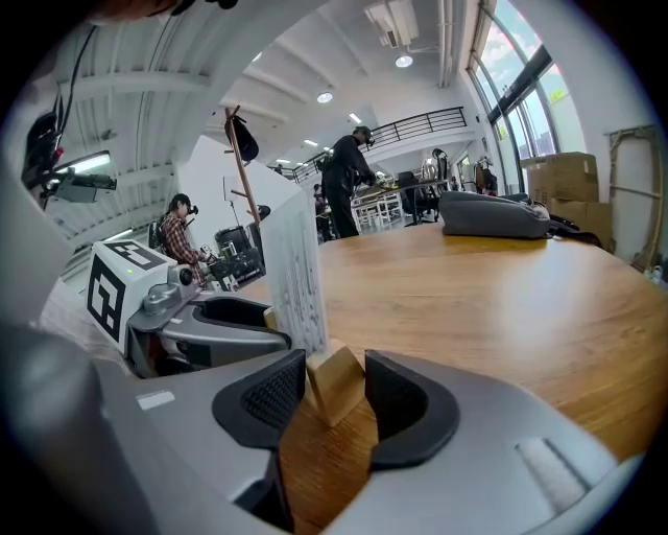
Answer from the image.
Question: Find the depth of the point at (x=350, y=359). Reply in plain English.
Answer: About 9.4 cm from the camera.

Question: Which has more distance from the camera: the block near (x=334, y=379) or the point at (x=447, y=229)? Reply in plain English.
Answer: The point at (x=447, y=229), by depth.

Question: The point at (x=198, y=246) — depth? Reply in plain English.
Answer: The depth is 206.7 cm.

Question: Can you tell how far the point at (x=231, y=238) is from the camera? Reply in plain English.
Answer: I'd estimate 237.7 cm.

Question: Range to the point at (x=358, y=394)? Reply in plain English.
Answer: Looks like 9.7 cm.

